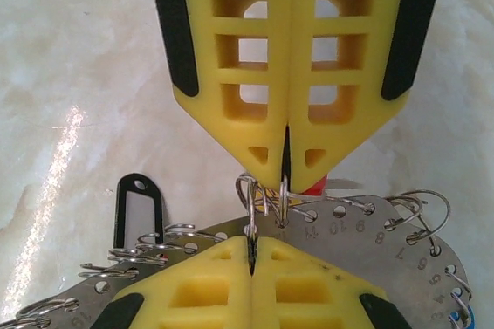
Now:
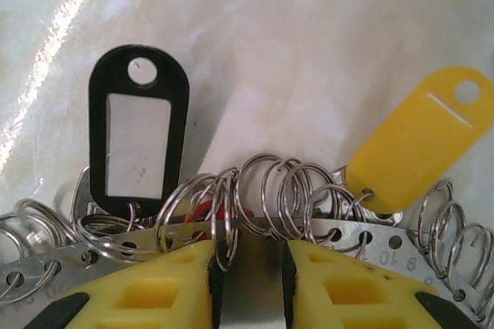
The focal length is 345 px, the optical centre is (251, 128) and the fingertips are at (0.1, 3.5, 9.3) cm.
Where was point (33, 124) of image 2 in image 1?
[54, 244]
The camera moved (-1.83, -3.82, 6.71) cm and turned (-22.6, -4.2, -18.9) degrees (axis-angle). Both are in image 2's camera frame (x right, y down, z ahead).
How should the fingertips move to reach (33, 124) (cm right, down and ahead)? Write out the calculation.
Same point in image 1: (54, 244)
Lens distortion: small
With the camera's turn undone = (54, 244) rotated by (22.6, 4.2, 18.9) degrees = (85, 43)
Parallax in y = 43 − 124 = -81 px
Pixels from centre = 43 − 128 = -85 px
Depth = (focal length × move down − pixels from centre × move ahead) ÷ parallax = (345 × (-3.82) − (-85) × 6.71) ÷ (-81) = (-1317.9 − (-570.35)) ÷ (-81) = -747.55 ÷ (-81) = 9.2 cm
Right of the camera = (x − centre x) × depth ÷ focal length = (33 − 251) × 9.2 ÷ 345 = -5.8 cm
Down from the camera = (y − centre y) × depth ÷ focal length = (124 − 128) × 9.2 ÷ 345 = -0.1 cm
Offset = (right, down, depth) − fingertips = (-5.8, -0.1, 9.2) − (0.1, 3.5, 9.3) = (-5.9, -3.6, -0.1) cm
Is that point where the fingertips would close? no
